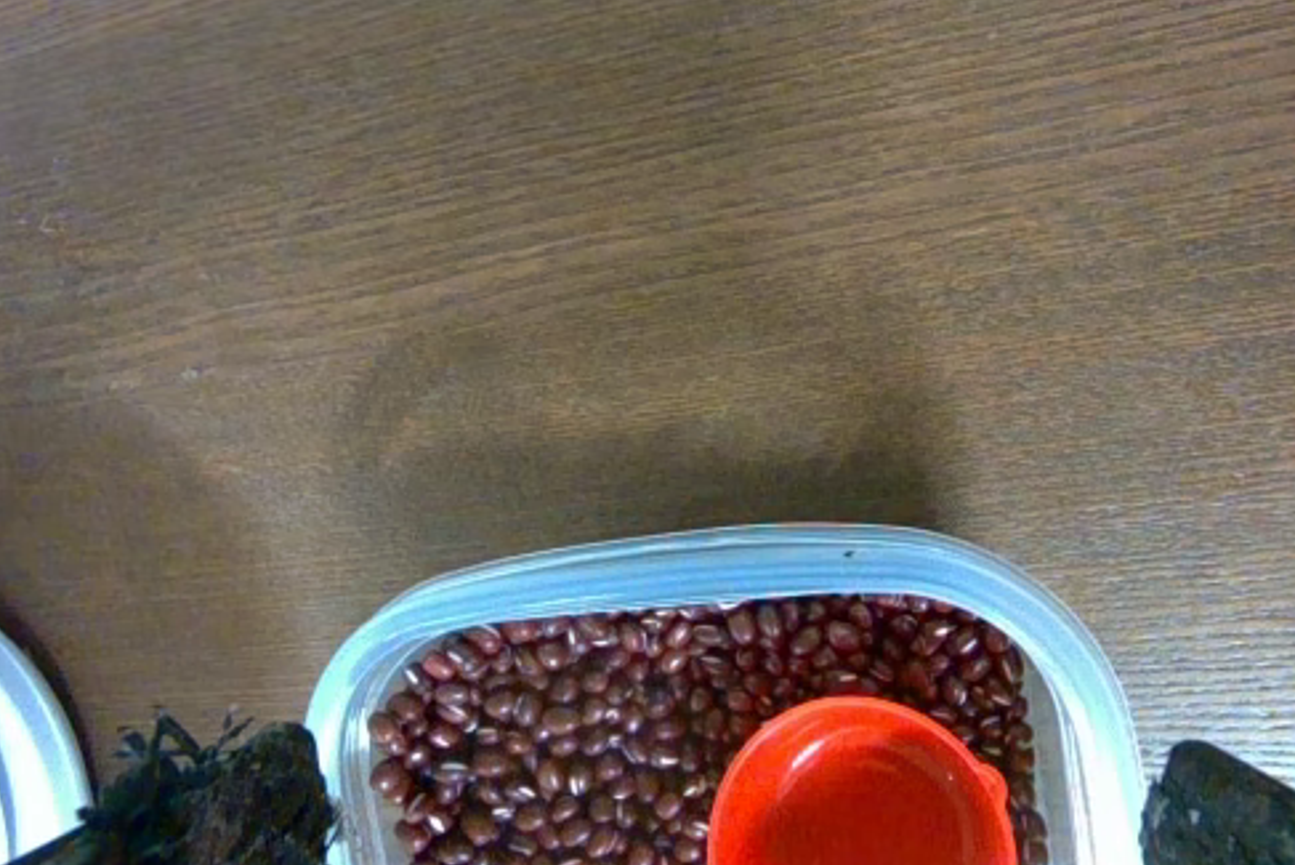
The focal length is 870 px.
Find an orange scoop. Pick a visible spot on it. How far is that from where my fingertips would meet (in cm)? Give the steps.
Where the fingertips would meet: at (746, 778), depth ≈ 9.5 cm
Orange scoop: at (857, 826), depth ≈ 17.2 cm
Ahead = object depth − fingertip depth = 17.2 − 9.5 = 7.7 cm
Right of the fingertips ≈ 2.2 cm
Down from the fingertips ≈ 3.8 cm
Total distance = √(ahead² + right² + down²) = √(7.7² + 2.2² + 3.8²) = 8.9 cm
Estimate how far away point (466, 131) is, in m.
0.237
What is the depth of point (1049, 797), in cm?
18.4
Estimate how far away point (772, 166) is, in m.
0.221
